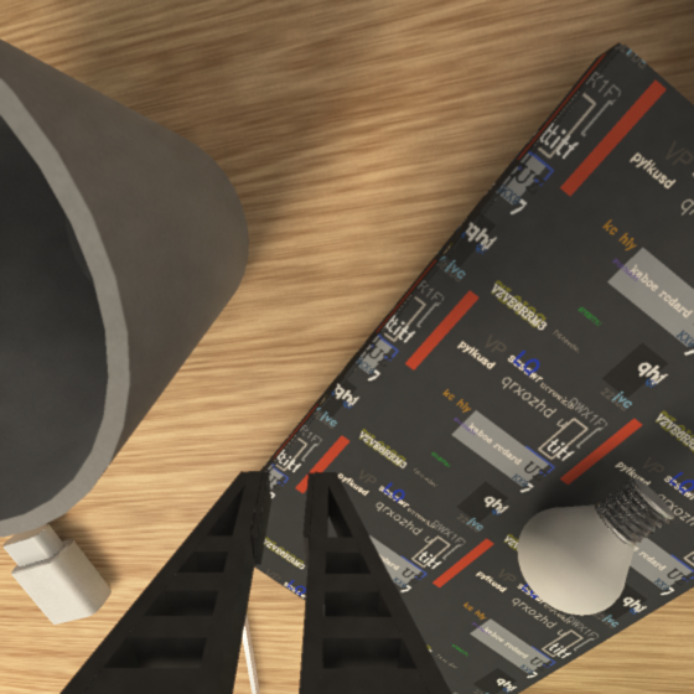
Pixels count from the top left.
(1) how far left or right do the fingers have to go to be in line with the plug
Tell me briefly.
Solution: Estimate: 10.0cm left.
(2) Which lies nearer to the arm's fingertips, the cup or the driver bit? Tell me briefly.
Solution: My pick is the cup.
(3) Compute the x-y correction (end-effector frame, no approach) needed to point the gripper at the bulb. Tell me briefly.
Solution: Move 7.1cm right and 2.0cm down.
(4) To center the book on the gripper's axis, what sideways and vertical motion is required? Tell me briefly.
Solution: 6.0cm right and 0.7cm up.
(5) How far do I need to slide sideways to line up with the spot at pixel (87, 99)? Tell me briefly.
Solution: About 2.6cm left.
